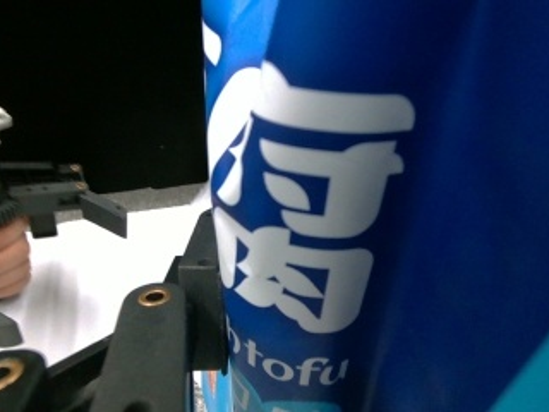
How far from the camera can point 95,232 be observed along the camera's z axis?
1.229 ft

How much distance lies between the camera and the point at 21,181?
0.845ft

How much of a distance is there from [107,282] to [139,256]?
38mm

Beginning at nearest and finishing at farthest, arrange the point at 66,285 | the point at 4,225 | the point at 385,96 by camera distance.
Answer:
the point at 385,96 → the point at 4,225 → the point at 66,285

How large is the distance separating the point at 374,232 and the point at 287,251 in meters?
0.01

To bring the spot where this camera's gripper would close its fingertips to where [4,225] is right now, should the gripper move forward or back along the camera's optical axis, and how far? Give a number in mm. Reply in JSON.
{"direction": "forward", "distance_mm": 140}

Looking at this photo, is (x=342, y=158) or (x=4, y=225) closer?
(x=342, y=158)

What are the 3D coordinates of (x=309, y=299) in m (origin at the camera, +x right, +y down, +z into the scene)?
(0.006, 0.015, 0.061)

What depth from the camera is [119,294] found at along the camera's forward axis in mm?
320

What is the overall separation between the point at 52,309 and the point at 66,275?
0.120ft

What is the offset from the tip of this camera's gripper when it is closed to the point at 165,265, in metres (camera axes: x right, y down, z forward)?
(-0.109, 0.049, 0.237)

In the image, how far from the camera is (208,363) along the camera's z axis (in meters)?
0.08

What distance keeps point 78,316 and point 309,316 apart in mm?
300

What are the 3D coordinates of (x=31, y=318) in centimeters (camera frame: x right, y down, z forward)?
(-19.8, 9.2, 29.7)

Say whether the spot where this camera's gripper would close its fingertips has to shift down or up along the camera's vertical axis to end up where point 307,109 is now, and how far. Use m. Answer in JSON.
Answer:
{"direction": "up", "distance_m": 0.018}

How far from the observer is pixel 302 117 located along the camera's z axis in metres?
0.05

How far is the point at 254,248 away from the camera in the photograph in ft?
0.19

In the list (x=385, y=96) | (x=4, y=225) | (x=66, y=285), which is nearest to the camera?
(x=385, y=96)

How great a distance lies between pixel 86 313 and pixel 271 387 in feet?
0.93

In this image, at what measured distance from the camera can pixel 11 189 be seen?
249mm

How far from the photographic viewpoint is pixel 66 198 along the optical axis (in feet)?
0.87

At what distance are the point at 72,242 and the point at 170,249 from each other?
0.10 meters

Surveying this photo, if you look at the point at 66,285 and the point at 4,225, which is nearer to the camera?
the point at 4,225

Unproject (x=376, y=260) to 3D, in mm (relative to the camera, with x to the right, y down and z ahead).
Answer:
(16, 8, 57)

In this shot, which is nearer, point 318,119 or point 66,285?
point 318,119

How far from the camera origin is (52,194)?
0.847ft

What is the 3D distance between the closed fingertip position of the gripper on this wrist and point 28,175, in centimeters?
23.8
